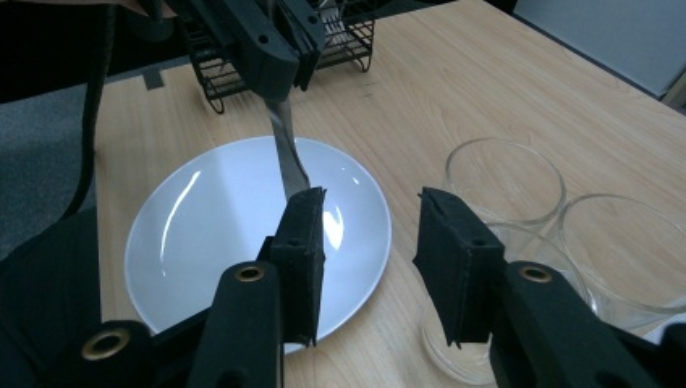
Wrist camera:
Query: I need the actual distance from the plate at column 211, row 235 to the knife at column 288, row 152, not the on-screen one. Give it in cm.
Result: 17.5
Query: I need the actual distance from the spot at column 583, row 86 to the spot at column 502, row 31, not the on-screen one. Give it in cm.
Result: 15.2
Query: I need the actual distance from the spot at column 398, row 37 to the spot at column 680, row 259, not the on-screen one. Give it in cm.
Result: 42.2
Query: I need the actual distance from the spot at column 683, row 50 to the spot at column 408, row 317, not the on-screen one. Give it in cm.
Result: 155.4
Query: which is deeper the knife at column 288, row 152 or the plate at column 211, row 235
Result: plate
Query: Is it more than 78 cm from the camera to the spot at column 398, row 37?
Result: No.
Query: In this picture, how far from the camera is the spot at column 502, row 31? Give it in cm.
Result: 51.7
